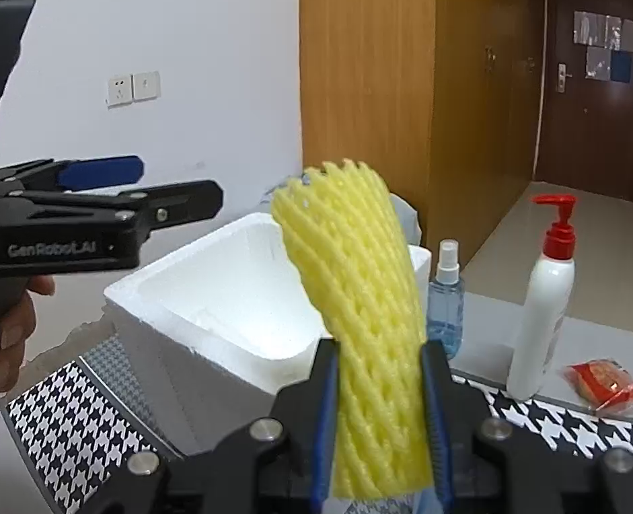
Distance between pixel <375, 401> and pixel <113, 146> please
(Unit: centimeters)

119.7

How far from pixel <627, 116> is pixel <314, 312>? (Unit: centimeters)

365.3

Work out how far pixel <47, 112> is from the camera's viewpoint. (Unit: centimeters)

86.9

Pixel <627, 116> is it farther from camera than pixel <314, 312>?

Yes

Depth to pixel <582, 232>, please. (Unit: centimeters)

236.7

